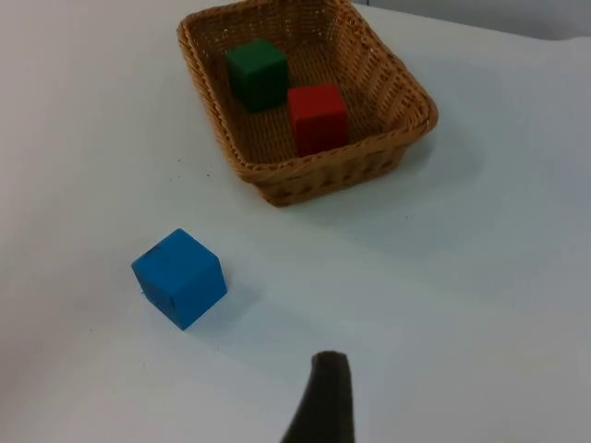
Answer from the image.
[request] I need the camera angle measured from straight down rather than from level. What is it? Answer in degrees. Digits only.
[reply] 42
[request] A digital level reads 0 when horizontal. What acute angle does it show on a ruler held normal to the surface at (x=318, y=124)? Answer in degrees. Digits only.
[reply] 2
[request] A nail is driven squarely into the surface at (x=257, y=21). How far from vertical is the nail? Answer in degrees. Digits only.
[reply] 72
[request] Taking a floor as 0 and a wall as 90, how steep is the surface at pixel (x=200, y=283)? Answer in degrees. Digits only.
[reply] 89
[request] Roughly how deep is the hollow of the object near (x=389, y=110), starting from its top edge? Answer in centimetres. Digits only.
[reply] 6
